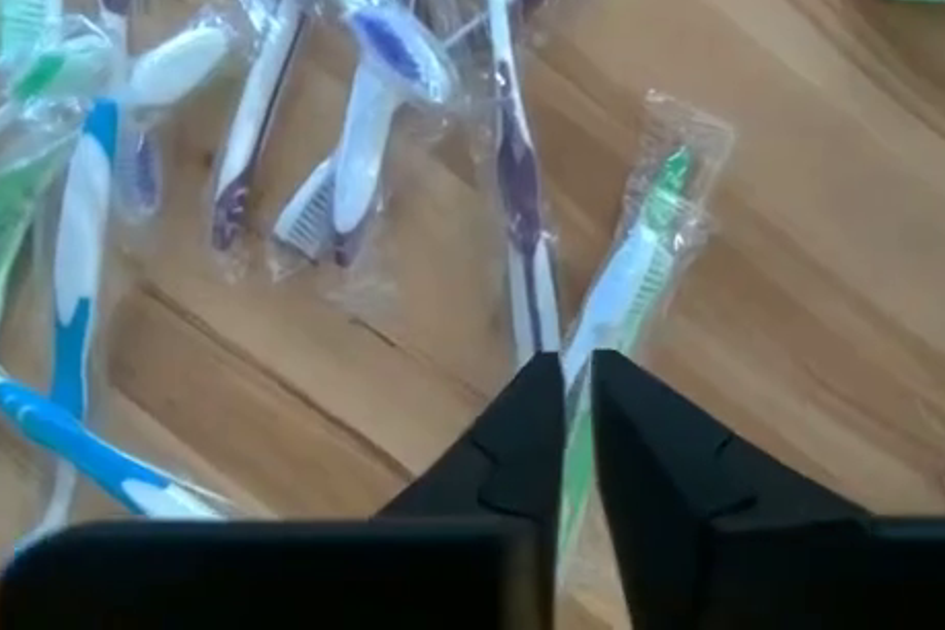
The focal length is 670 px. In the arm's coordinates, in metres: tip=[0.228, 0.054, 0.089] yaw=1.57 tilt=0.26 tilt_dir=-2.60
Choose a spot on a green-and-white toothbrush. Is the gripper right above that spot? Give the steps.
Green-and-white toothbrush: at (635, 281)
Where the gripper would land: (600, 279)
Error right in the image ~ 0.010 m
Error up in the image ~ -0.001 m
Image right, in the arm's axes = (cos(yaw), sin(yaw)) = (cos(1.57), sin(1.57)) = (0.001, 1.000)
Image up, in the arm's axes = (-sin(yaw), cos(yaw)) = (-1.000, 0.001)
Move = error right * image right + error up * image up = 0.010 * (0.001, 1.000) + (-0.001) * (-1.000, 0.001) = (0.001, 0.010) m
Target = tip + move = (0.228, 0.054) + (0.001, 0.010) = (0.229, 0.064) m
Distance to move = sqrt(0.001**2 + 0.010**2) = 0.010 m
Lined up (within 0.02 m)? 0.010 < 0.02, so yes
